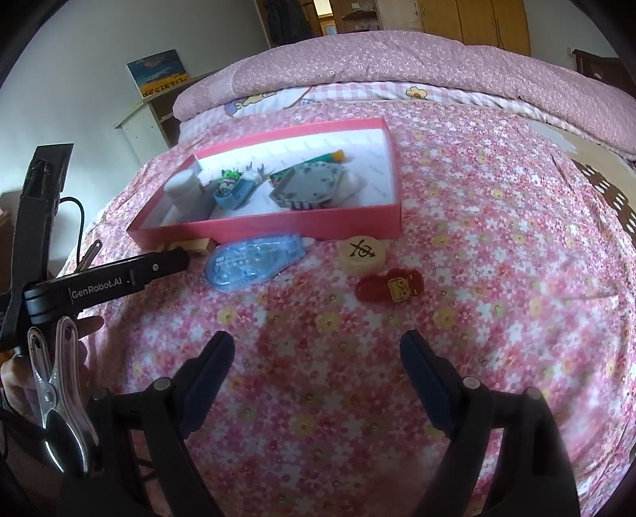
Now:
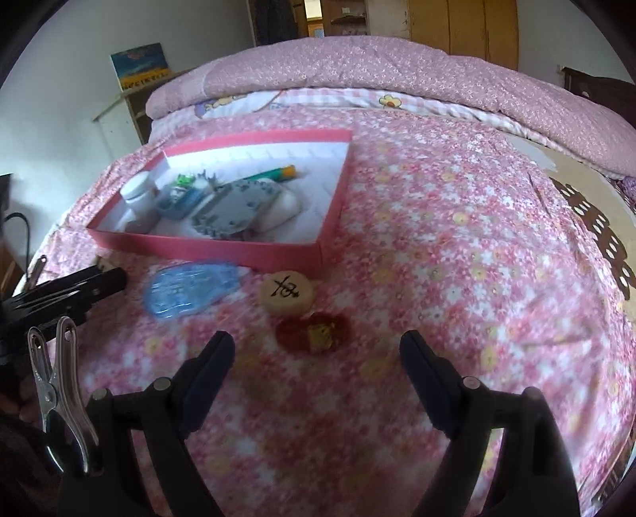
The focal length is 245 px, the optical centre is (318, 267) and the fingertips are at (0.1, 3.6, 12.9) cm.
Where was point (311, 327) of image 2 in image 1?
[392, 280]
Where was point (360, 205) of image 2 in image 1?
[410, 184]
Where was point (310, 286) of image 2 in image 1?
[382, 249]
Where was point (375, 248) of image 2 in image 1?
[430, 219]
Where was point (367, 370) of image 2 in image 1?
[439, 318]
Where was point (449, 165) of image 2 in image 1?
[481, 148]
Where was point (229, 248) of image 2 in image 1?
[307, 218]
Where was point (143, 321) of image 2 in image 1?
[213, 296]
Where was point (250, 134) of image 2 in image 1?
[288, 128]
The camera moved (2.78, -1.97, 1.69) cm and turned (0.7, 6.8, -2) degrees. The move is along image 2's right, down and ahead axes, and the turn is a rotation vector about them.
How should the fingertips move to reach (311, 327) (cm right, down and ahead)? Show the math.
Match in image 1: (392, 280)
Lens distortion: small
Corrected for the turn = (392, 280) rotated by (-0.7, -6.8, 2) degrees = (361, 285)
Disparity in x = 361 − 311 = 50 px
Pixels from centre = 361 − 318 = 43 px
Depth = (focal length × move right − pixels from centre × move ahead) / disparity = (245 × 2.78 − 43 × 1.69) / 50 = (681.1 − 72.67) / 50 = 608.43 / 50 = 12.2 cm
Right of the camera = (x − centre x) × depth / focal length = (311 − 318) × 12.2 / 245 = -0.3 cm
Down from the camera = (y − centre y) × depth / focal length = (327 − 267) × 12.2 / 245 = 3.0 cm
From the fingertips = (right, down, depth) − fingertips = (-0.3, 3.0, 12.2) − (0.1, 3.6, 12.9) = (-0.4, -0.6, -0.7) cm
If I closed now, would that point be between the fingertips? yes
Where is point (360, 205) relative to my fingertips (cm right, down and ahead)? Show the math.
Match in image 1: (410, 184)
Lens distortion: too large to triangulate
Depth by eye ≈ 19.9 cm
Right of the camera ≈ 3.5 cm
Down from the camera ≈ -5.2 cm
From the fingertips = (right, down, depth) − fingertips = (3.5, -5.2, 19.9) − (0.1, 3.6, 12.9) = (3.4, -8.8, 7.0) cm
If I closed now, would that point be between the fingertips? no
